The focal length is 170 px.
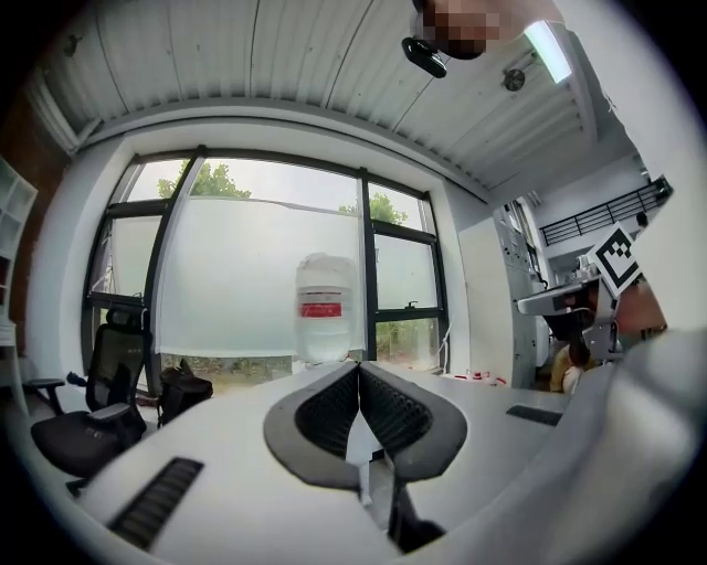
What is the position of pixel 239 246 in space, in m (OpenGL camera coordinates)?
(-0.854, 0.260, -1.066)

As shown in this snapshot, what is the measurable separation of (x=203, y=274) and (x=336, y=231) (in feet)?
3.56

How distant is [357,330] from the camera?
4.198ft

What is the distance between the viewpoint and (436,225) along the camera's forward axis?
175.0cm

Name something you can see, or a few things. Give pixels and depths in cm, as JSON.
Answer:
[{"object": "bottle", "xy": [323, 308], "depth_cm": 60.5}]

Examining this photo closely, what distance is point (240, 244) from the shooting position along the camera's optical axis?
1.07 metres

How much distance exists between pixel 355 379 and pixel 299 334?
56.9 centimetres

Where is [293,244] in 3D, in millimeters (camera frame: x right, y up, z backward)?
(-479, 291, -1226)

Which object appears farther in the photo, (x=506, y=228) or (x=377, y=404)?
(x=506, y=228)

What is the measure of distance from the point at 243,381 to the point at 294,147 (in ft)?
6.47

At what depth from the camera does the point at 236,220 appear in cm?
108.3

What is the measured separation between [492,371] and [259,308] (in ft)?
6.28

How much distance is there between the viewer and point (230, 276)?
1.01 metres

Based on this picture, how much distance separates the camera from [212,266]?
0.97 meters

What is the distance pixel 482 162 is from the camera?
1573 mm

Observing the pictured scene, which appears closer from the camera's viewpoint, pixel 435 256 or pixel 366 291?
pixel 366 291

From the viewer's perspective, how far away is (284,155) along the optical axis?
1.28 metres

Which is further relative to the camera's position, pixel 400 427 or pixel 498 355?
pixel 498 355
